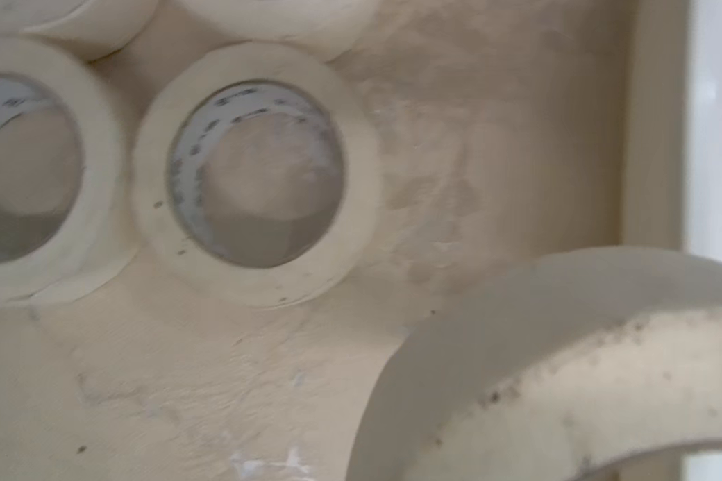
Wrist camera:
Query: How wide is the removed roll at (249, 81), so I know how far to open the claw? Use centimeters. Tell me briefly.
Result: Close to 11.0 cm.
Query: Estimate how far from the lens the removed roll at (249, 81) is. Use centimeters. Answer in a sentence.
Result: Its depth is about 21.5 cm.
